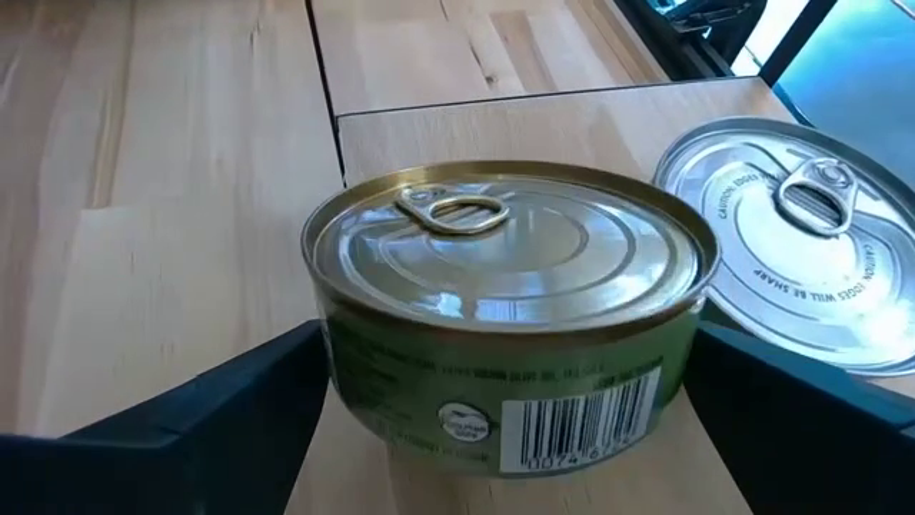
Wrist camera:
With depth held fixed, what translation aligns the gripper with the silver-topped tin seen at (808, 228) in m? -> Right 0.085m / up 0.018m.
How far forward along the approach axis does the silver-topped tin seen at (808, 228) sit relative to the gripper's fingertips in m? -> 0.027m.
